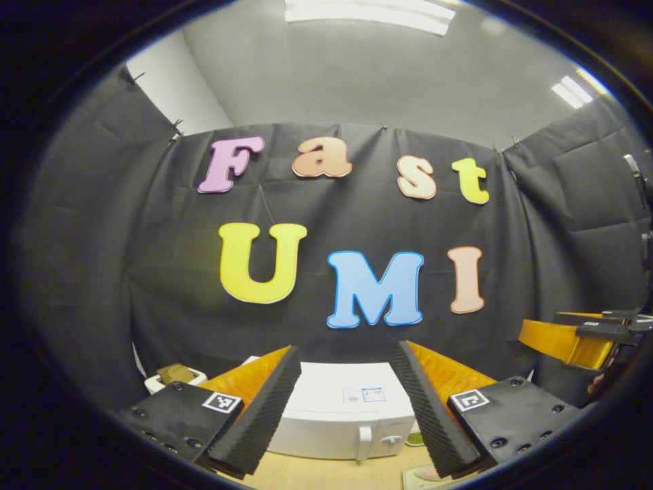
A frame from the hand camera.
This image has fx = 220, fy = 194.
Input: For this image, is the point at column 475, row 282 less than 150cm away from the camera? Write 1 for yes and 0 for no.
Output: 1
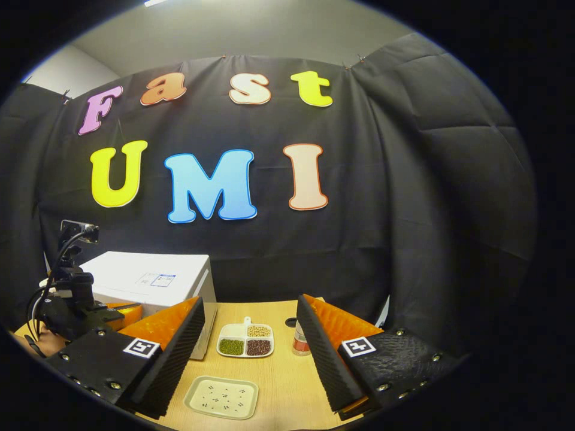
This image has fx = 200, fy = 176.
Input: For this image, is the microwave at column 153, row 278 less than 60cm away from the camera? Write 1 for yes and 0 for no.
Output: 1
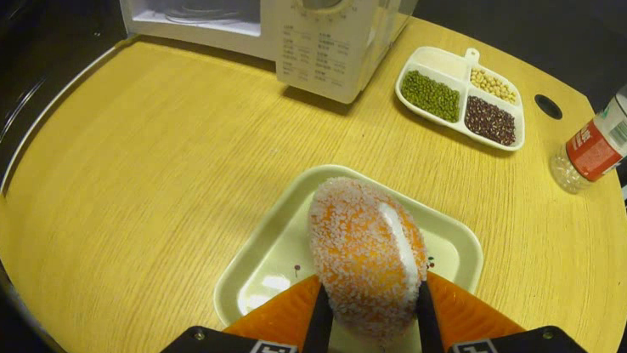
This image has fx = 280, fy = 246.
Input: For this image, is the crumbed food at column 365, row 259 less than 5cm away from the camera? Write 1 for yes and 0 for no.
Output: 0
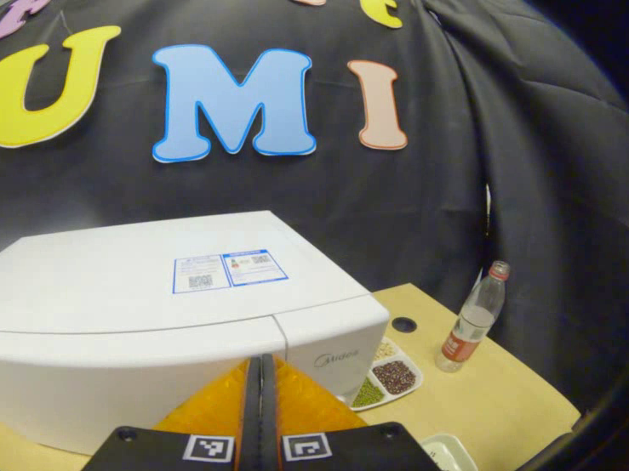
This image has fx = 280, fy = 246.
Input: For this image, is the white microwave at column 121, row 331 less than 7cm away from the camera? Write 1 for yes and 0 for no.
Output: 0
